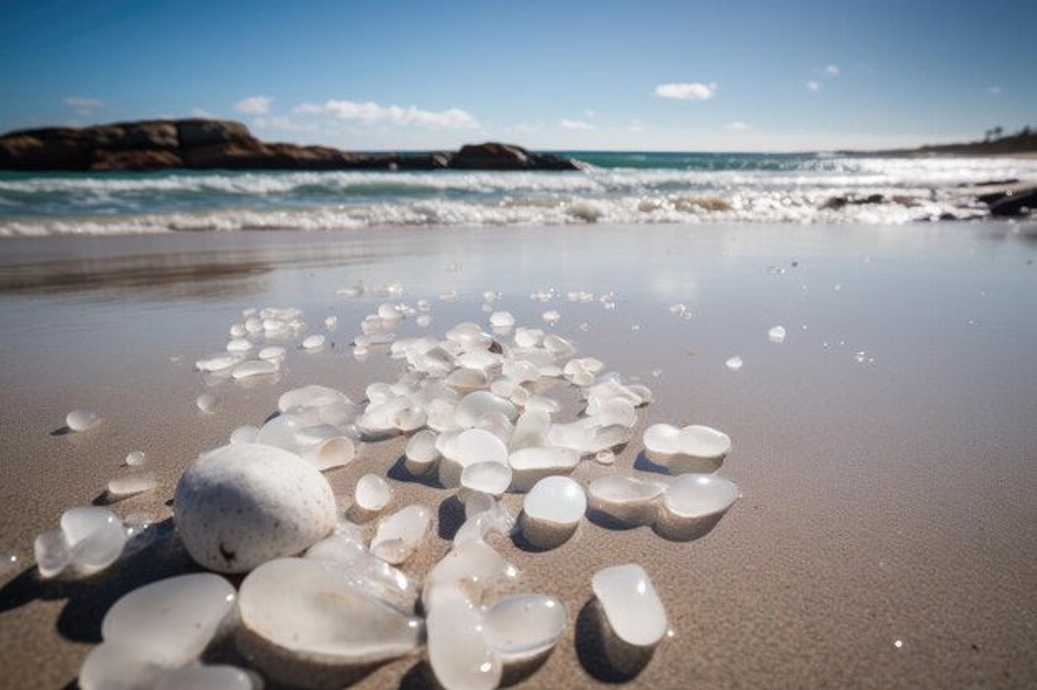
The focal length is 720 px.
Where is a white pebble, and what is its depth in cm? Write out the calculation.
Location: (323, 614)
Edges: (241, 589), (419, 644)
Size in pixels = √((419 − 241)² + (644 − 589)²) = 186 px
Actual size ≈ 6.2 cm
Depth = focal length × actual size ÷ size in pixels = 720 × 6.2 ÷ 186 = 24.0 cm
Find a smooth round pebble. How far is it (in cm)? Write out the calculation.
Location: (250, 507)
Edges: (174, 515), (333, 497)
Size in pixels = √((333 − 174)² + (515 − 497)²) = 160 px
Actual size ≈ 6.0 cm
Depth = focal length × actual size ÷ size in pixels = 720 × 6.0 ÷ 160 = 27.0 cm
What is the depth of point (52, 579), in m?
0.273
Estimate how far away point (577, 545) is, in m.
0.306
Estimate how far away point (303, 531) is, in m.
0.277
